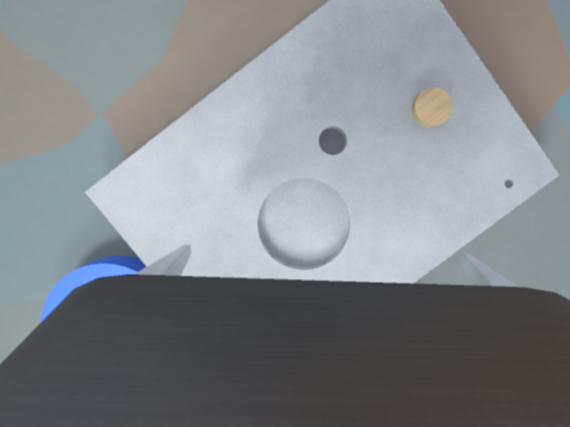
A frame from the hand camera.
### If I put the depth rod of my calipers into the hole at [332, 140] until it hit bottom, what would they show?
1.3 cm

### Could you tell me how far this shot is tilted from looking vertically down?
7°

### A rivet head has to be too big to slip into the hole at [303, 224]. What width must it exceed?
4.3 cm

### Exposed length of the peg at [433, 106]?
0.7 cm

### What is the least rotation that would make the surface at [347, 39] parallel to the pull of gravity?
90°

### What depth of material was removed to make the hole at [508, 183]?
0.3 cm

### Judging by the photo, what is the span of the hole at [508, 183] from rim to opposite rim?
0.4 cm

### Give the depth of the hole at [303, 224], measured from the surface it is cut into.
0.6 cm

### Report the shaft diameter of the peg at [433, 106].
1.7 cm

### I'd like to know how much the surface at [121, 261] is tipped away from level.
89°

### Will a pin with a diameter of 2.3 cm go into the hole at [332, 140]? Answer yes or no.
no

